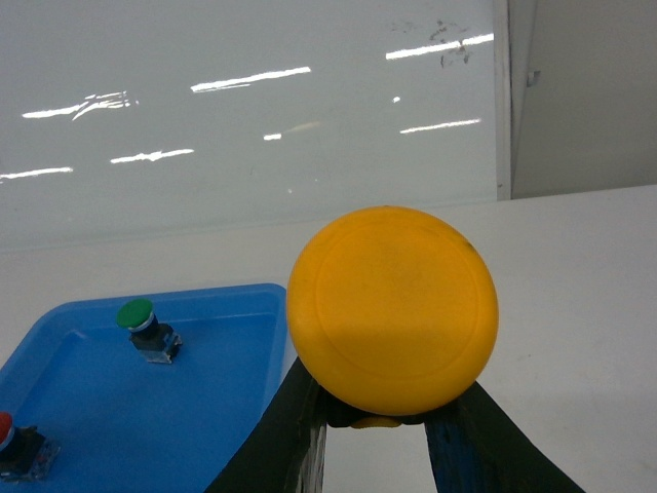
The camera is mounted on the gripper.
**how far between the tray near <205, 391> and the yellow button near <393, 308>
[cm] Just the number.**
40.2

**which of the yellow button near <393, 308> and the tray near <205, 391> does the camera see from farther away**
tray

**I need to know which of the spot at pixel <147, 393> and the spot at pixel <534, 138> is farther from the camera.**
spot at pixel <534, 138>

